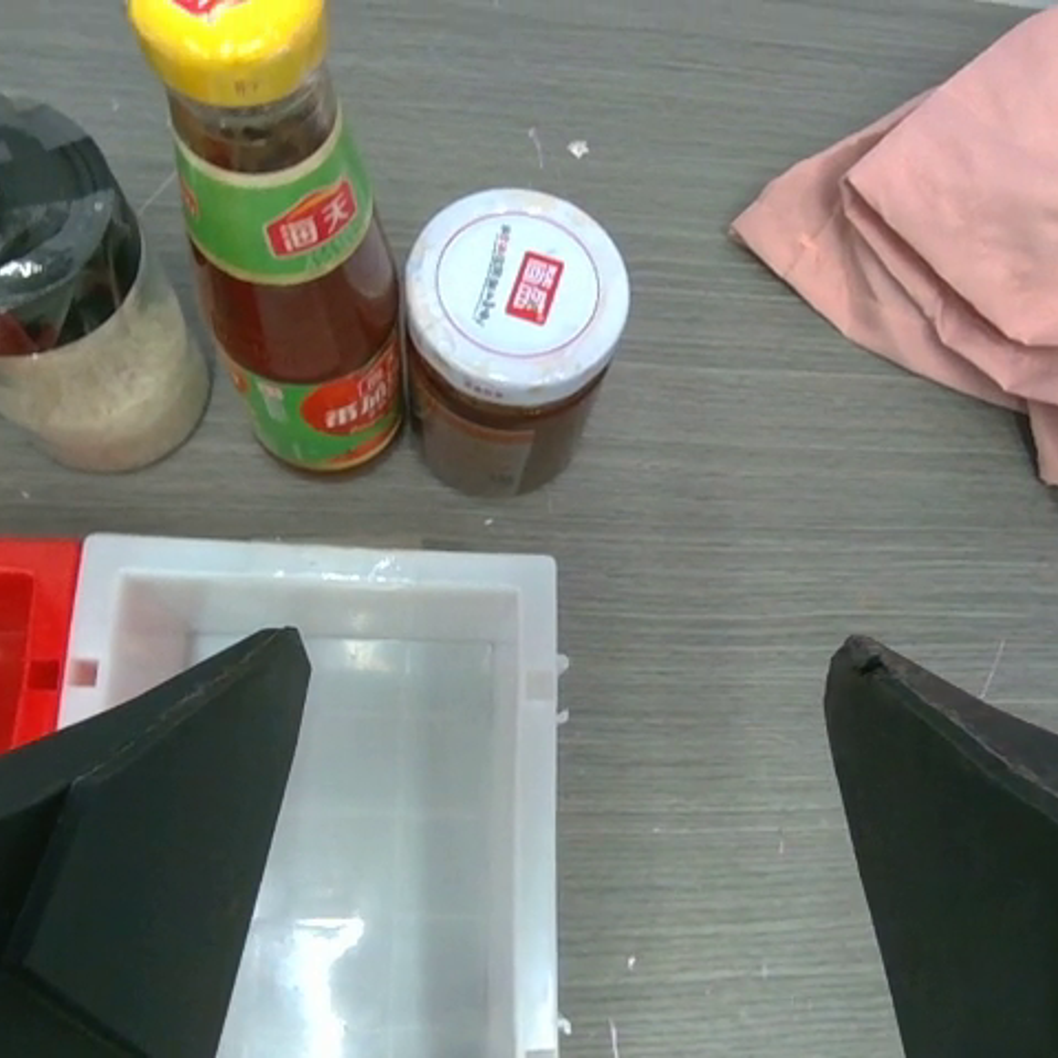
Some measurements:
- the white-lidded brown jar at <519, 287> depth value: 25.7 cm.
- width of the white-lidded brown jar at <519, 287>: 5.5 cm.
